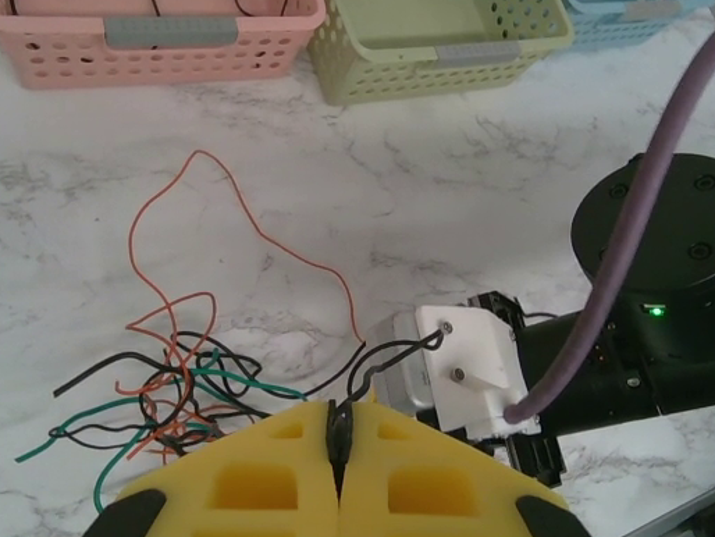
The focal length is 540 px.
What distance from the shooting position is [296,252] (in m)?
0.403

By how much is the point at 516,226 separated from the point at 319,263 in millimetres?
188

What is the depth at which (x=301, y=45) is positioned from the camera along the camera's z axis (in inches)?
15.47

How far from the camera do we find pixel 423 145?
0.472 meters

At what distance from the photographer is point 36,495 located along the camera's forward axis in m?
0.303

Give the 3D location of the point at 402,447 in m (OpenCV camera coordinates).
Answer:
(0.006, 0.025, 0.076)

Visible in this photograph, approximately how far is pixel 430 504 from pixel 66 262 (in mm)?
336

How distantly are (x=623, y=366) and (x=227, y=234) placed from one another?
0.868 ft

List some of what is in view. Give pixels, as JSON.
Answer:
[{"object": "black cable", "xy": [373, 359]}]

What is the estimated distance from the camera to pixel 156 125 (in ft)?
1.280

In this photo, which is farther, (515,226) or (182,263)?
(515,226)

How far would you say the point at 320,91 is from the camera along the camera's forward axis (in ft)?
1.472

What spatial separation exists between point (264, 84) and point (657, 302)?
1.129ft

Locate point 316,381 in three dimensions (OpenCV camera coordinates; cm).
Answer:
(-2.9, 8.0, 38.1)

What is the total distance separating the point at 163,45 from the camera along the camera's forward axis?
33.8 cm

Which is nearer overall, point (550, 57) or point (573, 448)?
point (573, 448)

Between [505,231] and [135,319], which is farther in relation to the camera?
[505,231]

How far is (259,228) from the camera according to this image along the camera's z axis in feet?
1.302
